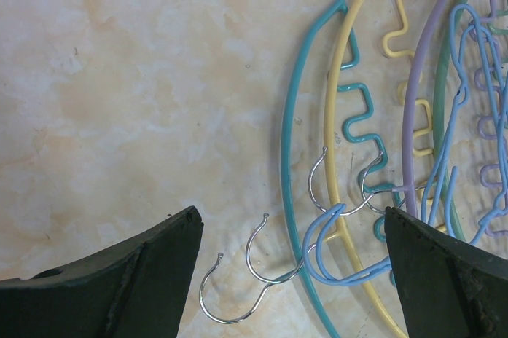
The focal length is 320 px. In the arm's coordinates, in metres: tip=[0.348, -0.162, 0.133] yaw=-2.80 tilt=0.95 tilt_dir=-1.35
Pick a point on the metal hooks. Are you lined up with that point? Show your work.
Metal hooks: at (227, 321)
Going straight down, the gripper lands at: (267, 206)
Offset right in the picture ~ -0.031 m
Offset up in the picture ~ -0.089 m
Picture right, in the arm's axes = (cos(yaw), sin(yaw)) = (cos(-2.80), sin(-2.80)) = (-0.942, -0.335)
Picture up, in the arm's axes = (-sin(yaw), cos(yaw)) = (0.335, -0.942)
Move = offset right * picture right + offset up * picture up = -0.031 * (-0.942, -0.335) + (-0.089) * (0.335, -0.942) = (-0.001, 0.094) m
Target = tip + move = (0.348, -0.162) + (-0.001, 0.094) = (0.347, -0.068) m
Distance to move = sqrt((-0.001)**2 + 0.094**2) = 0.094 m
Lined up (within 0.02 m)? 0.094 >= 0.02, so no
